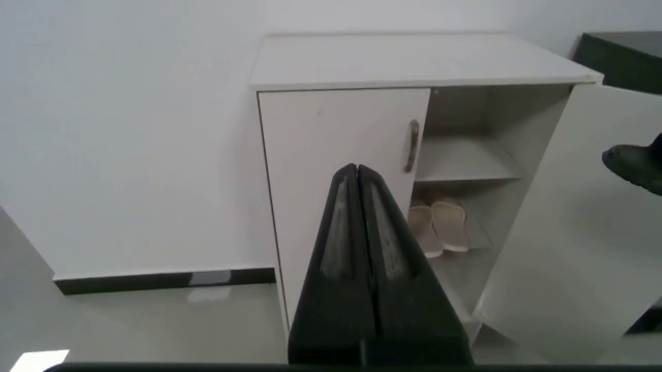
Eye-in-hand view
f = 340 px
[INFO] range delta point (x=194, y=335) minus point (x=133, y=118): 205 millimeters.
[INFO] point (x=483, y=336) range from camera: 890 millimeters.
[INFO] range to point (x=142, y=233): 859 millimeters.
[INFO] which farther point (x=627, y=192) or point (x=184, y=167): Point (x=184, y=167).
[INFO] camera-to-point (x=213, y=60) distance: 624 millimeters.
